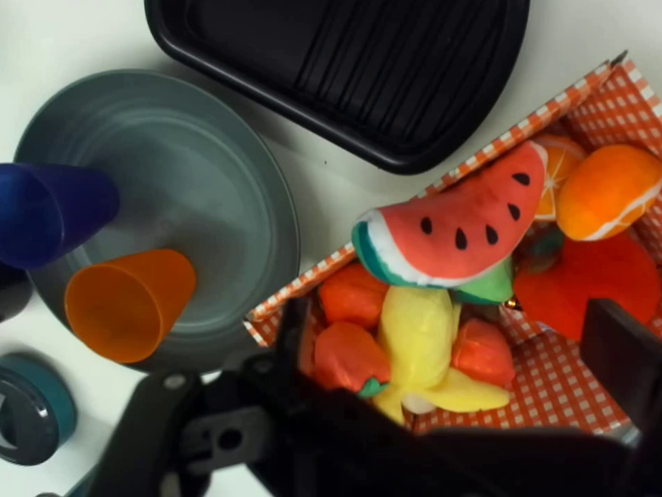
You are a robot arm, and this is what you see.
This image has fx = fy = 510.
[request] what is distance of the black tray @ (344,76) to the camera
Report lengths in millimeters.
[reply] 369 millimeters.
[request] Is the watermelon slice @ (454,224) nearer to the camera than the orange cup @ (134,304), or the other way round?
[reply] The watermelon slice.
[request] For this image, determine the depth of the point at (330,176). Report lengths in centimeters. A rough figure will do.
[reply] 39 centimeters.
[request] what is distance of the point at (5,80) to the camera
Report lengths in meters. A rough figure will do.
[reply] 0.44 meters.
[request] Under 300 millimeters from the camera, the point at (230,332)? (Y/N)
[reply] N.
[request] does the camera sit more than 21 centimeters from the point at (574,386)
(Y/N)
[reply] Y.
